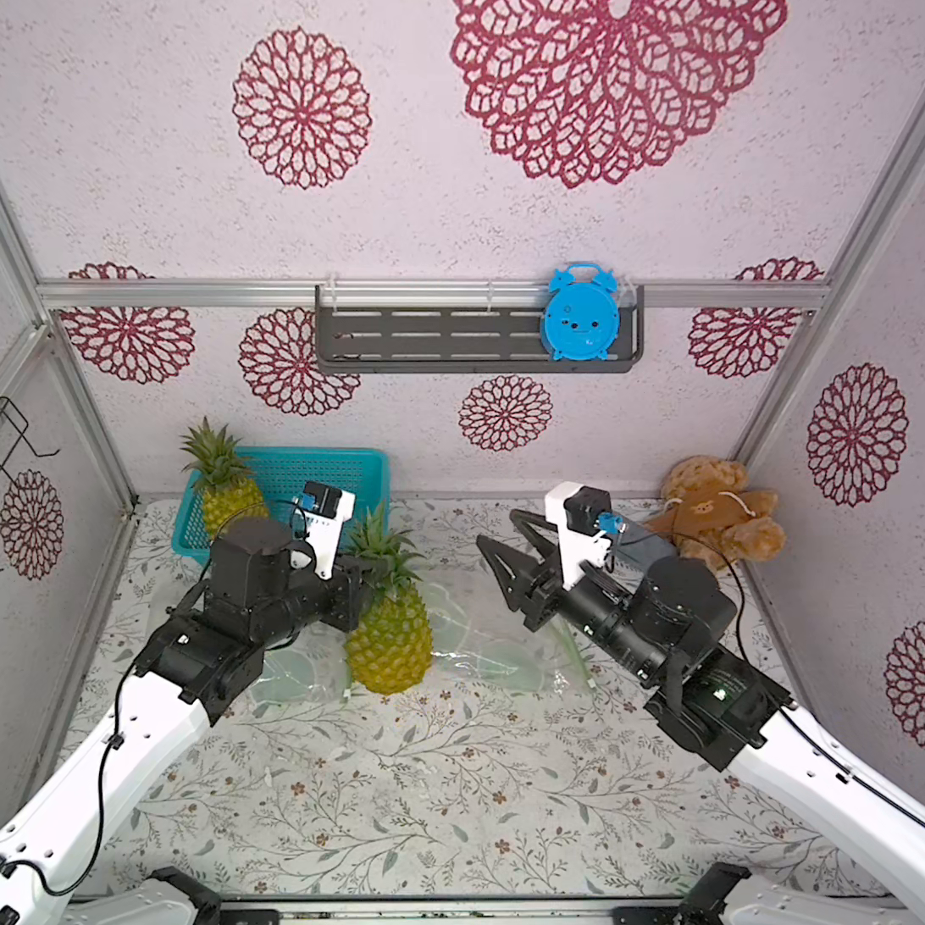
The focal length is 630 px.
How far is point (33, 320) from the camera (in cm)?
95.8
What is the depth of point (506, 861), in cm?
82.0
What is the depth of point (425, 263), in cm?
93.1
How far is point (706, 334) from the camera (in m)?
1.030
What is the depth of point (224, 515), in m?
1.050
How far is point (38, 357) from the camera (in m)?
0.920
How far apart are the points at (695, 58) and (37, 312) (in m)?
0.943
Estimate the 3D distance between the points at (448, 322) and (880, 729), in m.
0.849
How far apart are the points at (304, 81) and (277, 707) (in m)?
0.827
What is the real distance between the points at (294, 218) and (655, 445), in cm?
75.6
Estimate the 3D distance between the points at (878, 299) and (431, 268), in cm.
64.0
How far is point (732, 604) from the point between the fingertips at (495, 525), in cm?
23.3
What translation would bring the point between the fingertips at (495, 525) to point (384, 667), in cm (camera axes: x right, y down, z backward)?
-11.5, 16.5, -12.4
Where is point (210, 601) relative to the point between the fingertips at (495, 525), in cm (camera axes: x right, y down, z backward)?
-26.1, 7.1, 9.1
